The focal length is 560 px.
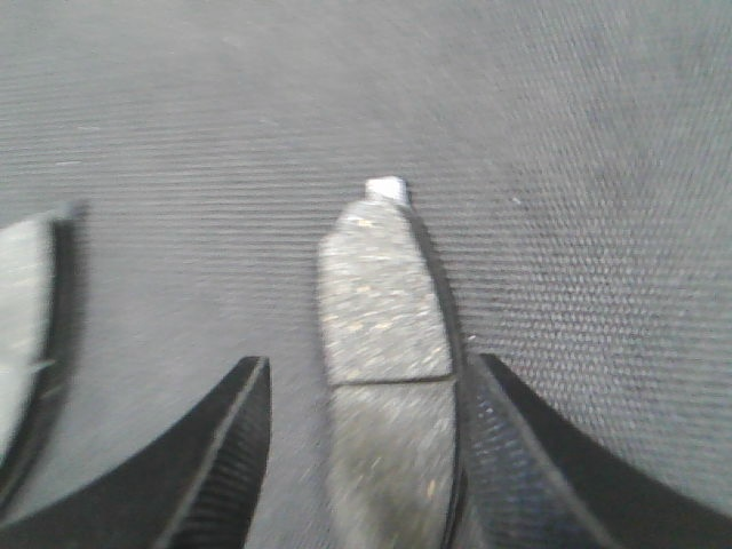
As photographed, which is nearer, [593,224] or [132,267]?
[593,224]

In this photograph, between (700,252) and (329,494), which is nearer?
(700,252)

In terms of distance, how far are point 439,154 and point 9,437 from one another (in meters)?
0.17

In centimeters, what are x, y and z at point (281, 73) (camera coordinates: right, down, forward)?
(-2.8, -6.1, 18.9)

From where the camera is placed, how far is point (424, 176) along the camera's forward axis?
167 mm

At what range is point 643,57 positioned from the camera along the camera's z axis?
5.98 inches

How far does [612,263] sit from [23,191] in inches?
8.34

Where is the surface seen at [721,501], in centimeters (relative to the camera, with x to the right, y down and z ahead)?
(8.3, 5.8, 13.4)

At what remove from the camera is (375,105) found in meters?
0.18

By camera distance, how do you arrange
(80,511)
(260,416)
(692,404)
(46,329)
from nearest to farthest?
1. (80,511)
2. (260,416)
3. (692,404)
4. (46,329)

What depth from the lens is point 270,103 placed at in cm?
18.9

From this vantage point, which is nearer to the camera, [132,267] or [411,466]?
[411,466]

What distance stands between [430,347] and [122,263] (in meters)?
0.12

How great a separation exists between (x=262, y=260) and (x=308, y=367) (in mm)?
38

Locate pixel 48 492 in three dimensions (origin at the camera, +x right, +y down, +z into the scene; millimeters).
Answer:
(-111, 83, 198)

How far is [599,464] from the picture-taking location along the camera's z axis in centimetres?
7.5

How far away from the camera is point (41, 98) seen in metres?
0.23

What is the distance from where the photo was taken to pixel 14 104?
0.754 feet

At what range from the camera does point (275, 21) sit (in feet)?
0.63

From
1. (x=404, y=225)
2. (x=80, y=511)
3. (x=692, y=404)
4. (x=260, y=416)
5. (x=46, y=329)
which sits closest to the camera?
(x=80, y=511)

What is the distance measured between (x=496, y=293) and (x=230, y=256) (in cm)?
8.7

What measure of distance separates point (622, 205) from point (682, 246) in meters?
0.02

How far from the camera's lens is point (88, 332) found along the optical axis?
0.659 ft
